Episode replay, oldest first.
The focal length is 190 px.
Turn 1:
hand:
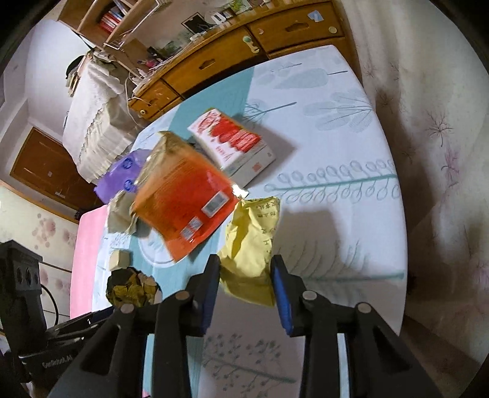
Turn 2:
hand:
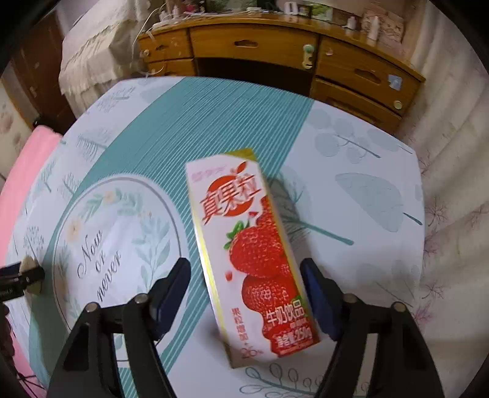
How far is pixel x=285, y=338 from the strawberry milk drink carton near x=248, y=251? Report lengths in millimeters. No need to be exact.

Straight line: 52 mm.

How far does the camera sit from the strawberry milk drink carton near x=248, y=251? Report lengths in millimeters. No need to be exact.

Somewhere near 100 mm.

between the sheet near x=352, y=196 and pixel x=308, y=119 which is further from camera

Pixel x=308, y=119 is the more distant one.

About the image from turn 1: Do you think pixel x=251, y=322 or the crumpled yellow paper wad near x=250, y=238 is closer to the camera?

Going with the crumpled yellow paper wad near x=250, y=238.

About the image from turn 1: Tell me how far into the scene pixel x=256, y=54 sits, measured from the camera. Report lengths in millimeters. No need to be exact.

I'd estimate 559 mm.

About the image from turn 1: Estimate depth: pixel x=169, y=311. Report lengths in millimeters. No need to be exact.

Maybe 66 mm.

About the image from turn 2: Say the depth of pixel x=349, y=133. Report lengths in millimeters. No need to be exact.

Approximately 191 mm.

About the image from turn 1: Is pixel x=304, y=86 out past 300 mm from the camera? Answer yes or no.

No

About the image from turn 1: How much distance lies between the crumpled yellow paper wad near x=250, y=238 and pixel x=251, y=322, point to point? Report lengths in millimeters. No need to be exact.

Approximately 95 mm.

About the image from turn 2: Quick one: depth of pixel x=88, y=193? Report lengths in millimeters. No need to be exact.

Maybe 172 mm.

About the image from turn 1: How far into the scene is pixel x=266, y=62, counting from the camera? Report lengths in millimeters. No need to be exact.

About 298 mm from the camera.

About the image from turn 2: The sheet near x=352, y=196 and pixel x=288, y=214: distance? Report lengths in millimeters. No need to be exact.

Best guess: 67 mm.

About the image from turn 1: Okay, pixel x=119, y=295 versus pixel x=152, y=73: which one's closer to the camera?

Pixel x=119, y=295 is nearer the lens.

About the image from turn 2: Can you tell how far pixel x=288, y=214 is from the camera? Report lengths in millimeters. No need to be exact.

Looks like 152 mm.

